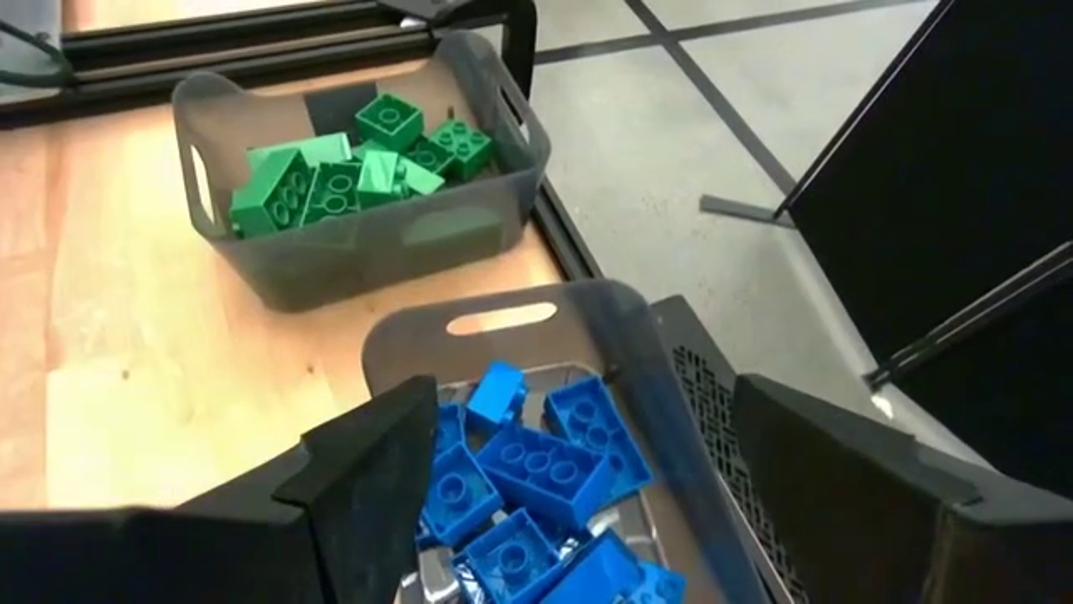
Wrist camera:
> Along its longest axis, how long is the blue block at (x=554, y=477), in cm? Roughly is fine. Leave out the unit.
7
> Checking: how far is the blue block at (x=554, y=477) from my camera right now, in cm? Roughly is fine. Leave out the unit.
26
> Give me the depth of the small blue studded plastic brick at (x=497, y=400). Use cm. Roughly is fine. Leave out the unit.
28
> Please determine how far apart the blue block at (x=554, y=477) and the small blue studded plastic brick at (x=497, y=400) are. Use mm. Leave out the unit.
51
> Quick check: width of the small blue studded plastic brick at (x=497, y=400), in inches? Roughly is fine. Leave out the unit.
1
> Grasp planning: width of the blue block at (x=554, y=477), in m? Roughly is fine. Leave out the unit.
0.04
